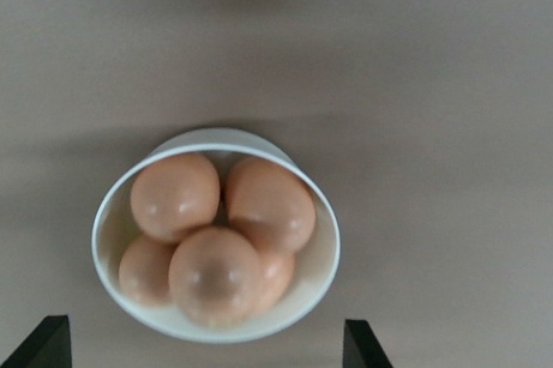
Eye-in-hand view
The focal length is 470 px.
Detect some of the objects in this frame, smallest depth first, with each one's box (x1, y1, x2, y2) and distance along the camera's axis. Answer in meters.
- brown egg: [169, 227, 263, 328]; 0.204 m
- brown egg: [131, 153, 220, 243]; 0.209 m
- brown egg: [226, 157, 315, 253]; 0.209 m
- brown egg: [253, 252, 296, 315]; 0.227 m
- brown egg: [119, 235, 175, 306]; 0.227 m
- white bowl: [92, 128, 341, 344]; 0.231 m

